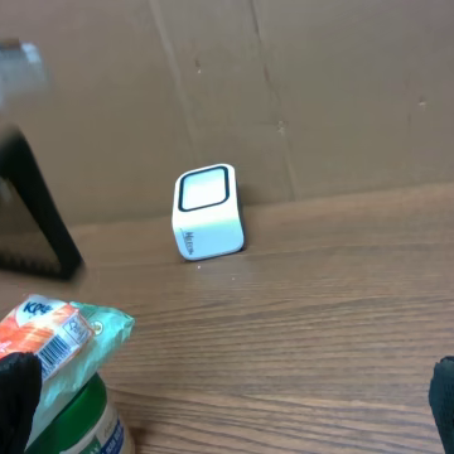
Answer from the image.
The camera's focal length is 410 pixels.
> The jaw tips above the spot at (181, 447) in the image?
Yes.
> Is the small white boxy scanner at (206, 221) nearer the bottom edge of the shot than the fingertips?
No.
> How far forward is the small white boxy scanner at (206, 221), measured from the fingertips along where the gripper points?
That'd be 412mm.
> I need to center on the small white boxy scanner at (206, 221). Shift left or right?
For the small white boxy scanner at (206, 221), it's left.
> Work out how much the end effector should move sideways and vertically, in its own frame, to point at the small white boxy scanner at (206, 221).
To center the small white boxy scanner at (206, 221) on the tool axis, the gripper moves 43mm left and 144mm down.
